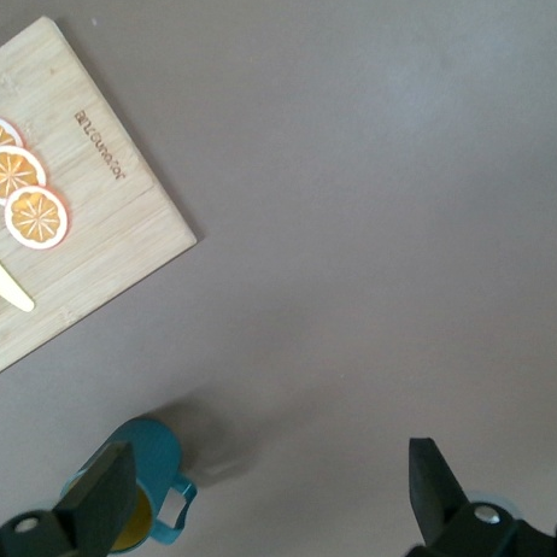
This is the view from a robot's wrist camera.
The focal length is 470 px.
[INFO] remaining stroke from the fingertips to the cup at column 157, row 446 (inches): 10.2
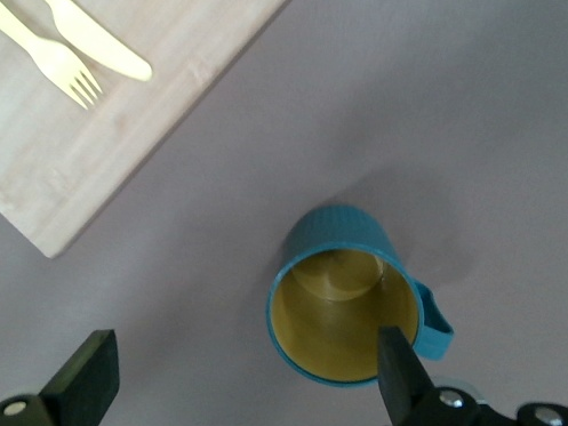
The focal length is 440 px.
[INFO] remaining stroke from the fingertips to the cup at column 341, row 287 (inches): 5.8
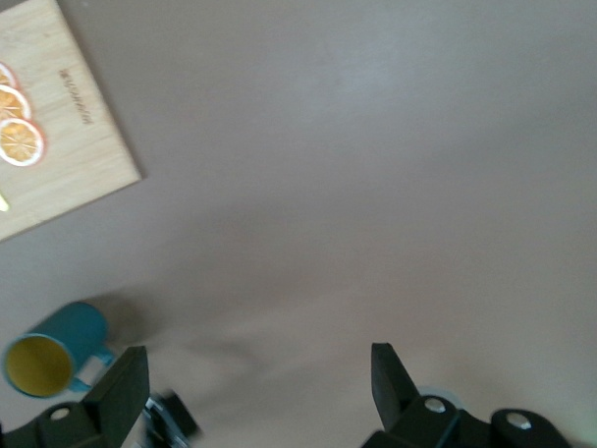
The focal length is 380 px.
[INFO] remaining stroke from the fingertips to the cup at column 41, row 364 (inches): 11.6
